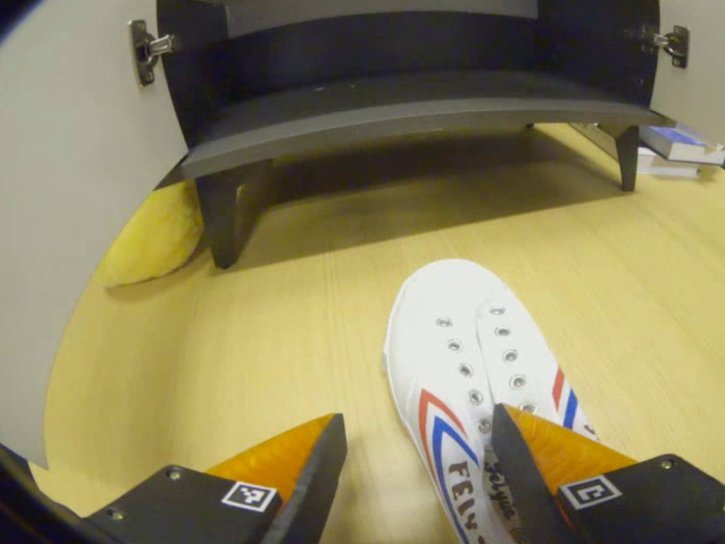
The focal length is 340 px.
**From the camera, how far is the spot at pixel column 448, row 232?
(A) 87.1 cm (B) 41.3 cm (C) 28.5 cm (D) 60.0 cm**
C

**Which object, the spot at pixel column 504, row 393 or the spot at pixel column 223, row 232, has more distance to the camera?
(A) the spot at pixel column 223, row 232 (B) the spot at pixel column 504, row 393**
A

**Depth order question: does the spot at pixel column 530, row 370 come after the spot at pixel column 620, row 92 going away from the camera?
(A) No (B) Yes**
A

